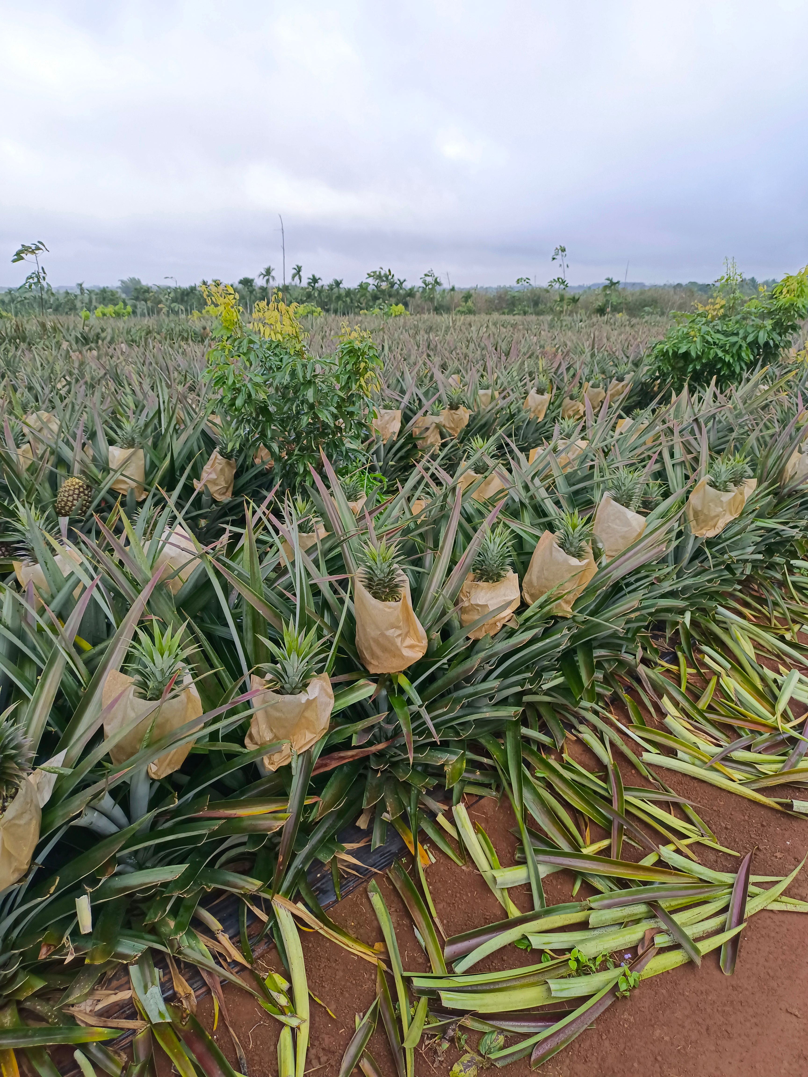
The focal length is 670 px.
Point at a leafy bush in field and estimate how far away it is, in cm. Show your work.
Location: (291, 385)
Endpoints: (205, 289), (360, 459)
Size in the image = √((360 − 205)² + (459 − 289)²) = 230 px
Actual size ≈ 110.7 cm
Depth = focal length × actual size / size in the image = 670 × 110.7 / 230 = 322.5 cm
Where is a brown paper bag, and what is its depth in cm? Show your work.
Location: (146, 714)
Endpoints: (101, 693), (192, 746)
Size in the image = √((192 − 101)² + (746 − 693)²) = 105 px
Actual size ≈ 22.5 cm
Depth = focal length × actual size / size in the image = 670 × 22.5 / 105 = 143.6 cm
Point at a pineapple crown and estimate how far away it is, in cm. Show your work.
Location: (156, 660)
Endpoints: (141, 698), (170, 626)
Size in the image = √((170 − 141)² + (698 − 626)²) = 78 px
Actual size ≈ 16.8 cm
Depth = focal length × actual size / size in the image = 670 × 16.8 / 78 = 144.3 cm
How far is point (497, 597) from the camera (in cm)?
198.4
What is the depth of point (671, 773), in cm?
239.3
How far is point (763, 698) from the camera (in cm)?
280.4
